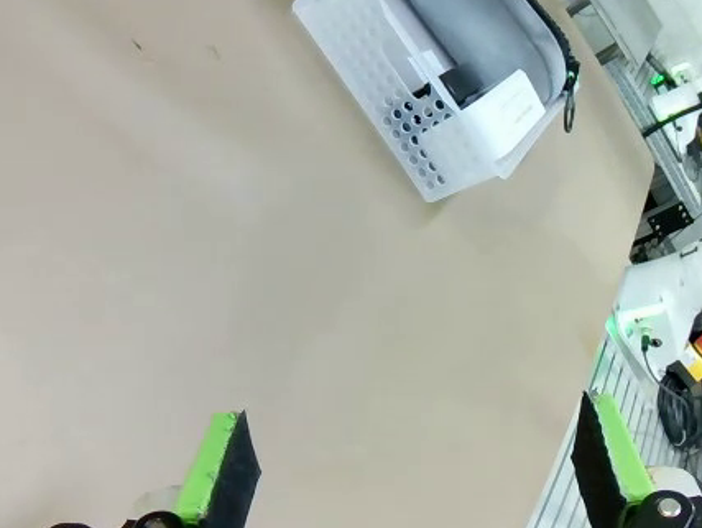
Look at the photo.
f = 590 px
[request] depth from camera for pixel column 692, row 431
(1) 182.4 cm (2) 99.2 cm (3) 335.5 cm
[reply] 2
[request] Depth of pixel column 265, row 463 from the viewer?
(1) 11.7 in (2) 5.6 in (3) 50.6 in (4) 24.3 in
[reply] 1
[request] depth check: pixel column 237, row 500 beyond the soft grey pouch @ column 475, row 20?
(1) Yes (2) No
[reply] 2
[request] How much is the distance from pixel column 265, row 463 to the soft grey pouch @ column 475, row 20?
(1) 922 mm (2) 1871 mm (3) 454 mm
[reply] 3
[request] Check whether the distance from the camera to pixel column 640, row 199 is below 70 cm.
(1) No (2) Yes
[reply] 1
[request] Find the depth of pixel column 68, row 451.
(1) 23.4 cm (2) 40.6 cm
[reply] 1
